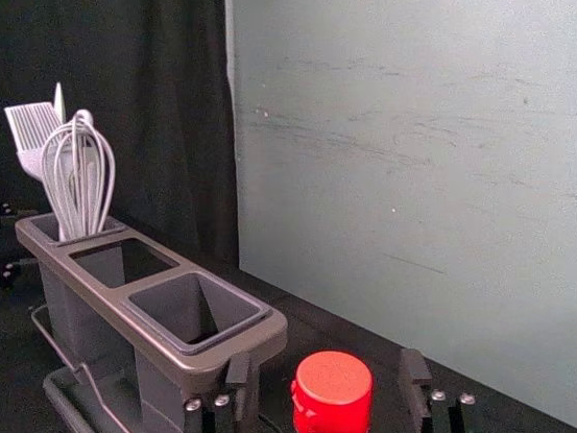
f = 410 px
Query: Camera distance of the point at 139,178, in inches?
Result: 36.7
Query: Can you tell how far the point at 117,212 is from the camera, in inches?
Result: 33.1
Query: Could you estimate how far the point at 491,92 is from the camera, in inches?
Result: 23.4
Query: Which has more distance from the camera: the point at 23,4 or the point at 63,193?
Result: point at 23,4
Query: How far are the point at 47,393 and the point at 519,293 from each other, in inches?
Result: 25.2
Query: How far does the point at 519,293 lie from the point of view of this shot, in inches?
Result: 25.2
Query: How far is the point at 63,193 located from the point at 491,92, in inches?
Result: 22.6
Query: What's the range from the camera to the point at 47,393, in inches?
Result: 13.8
